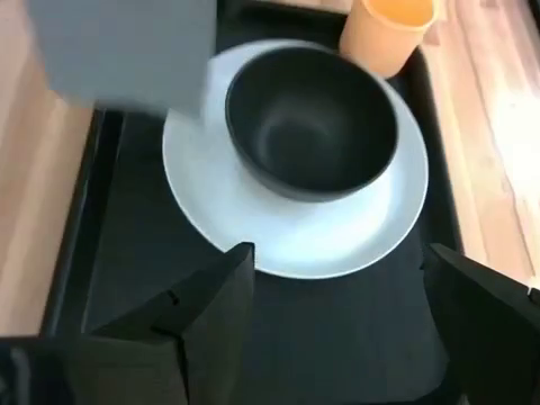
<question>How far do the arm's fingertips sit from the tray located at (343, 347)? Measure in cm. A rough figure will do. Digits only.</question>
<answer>24</answer>
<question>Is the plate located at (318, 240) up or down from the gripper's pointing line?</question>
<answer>down</answer>
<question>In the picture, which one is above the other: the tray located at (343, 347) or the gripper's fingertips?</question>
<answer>the gripper's fingertips</answer>
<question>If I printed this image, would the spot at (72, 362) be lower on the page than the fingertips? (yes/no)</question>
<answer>yes</answer>
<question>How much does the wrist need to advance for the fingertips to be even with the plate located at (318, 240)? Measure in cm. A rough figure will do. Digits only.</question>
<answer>22</answer>
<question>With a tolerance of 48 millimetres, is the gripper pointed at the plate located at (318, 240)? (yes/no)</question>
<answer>no</answer>
